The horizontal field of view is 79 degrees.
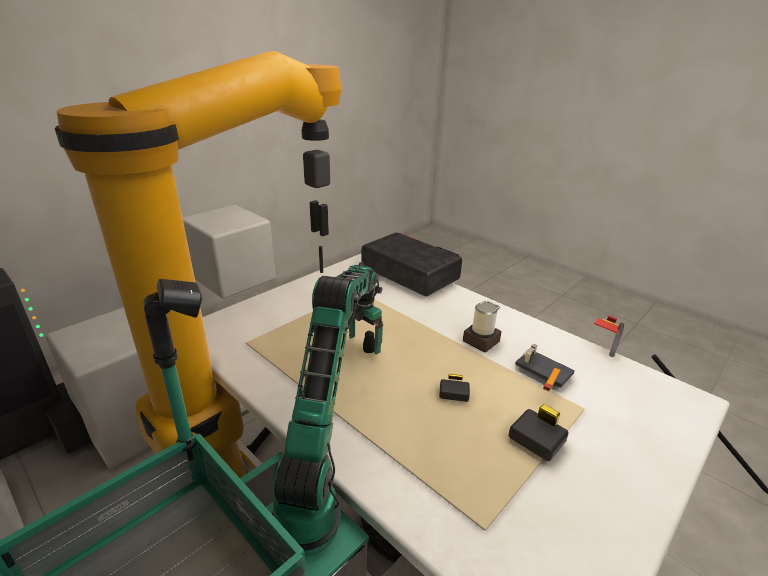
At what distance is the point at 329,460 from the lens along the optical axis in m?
1.152

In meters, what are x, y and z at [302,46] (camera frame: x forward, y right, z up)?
(3.377, -0.594, 1.759)

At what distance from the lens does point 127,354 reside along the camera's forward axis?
2145 millimetres

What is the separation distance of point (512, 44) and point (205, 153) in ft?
8.997

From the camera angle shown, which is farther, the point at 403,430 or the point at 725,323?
the point at 725,323

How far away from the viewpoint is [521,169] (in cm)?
433.2

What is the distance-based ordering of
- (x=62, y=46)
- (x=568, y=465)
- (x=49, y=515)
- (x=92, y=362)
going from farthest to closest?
(x=62, y=46)
(x=92, y=362)
(x=568, y=465)
(x=49, y=515)

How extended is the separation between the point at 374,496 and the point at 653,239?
3.469m

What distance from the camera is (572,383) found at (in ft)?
5.437

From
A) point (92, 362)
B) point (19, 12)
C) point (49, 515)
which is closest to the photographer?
point (49, 515)

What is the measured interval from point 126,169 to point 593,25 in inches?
144.35

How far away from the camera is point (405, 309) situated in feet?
6.776

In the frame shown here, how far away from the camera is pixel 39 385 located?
2.328 m

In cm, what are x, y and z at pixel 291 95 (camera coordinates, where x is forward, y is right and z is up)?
(148.6, -29.7, 61.7)

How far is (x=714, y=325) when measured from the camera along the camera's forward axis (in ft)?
11.746

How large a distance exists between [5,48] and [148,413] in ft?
6.487

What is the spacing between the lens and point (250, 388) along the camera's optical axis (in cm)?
159.3

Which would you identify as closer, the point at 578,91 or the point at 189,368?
the point at 189,368

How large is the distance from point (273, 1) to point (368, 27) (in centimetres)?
90.4

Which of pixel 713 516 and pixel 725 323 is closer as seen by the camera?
pixel 713 516

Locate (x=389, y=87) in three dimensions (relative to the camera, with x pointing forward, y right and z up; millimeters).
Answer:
(4139, 49, 1790)

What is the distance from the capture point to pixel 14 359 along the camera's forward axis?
2205 millimetres

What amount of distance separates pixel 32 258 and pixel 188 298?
7.436 ft
